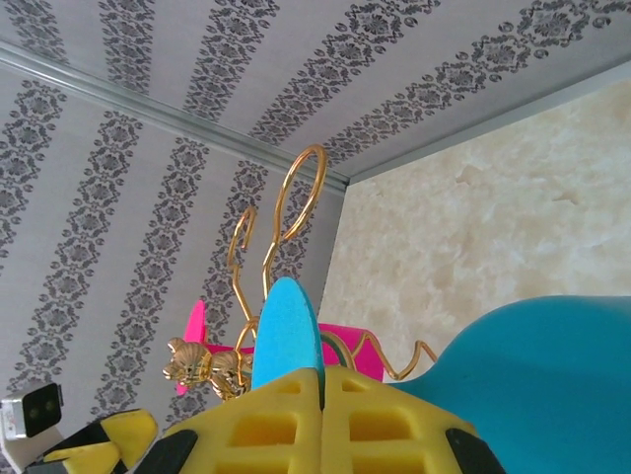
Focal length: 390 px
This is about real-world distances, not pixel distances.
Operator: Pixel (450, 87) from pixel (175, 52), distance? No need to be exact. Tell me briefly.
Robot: My estimate is 40 centimetres.
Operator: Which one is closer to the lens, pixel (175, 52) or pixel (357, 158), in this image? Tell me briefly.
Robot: Pixel (175, 52), I think.
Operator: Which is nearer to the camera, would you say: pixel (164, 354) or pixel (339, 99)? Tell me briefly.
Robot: Pixel (339, 99), it seems.
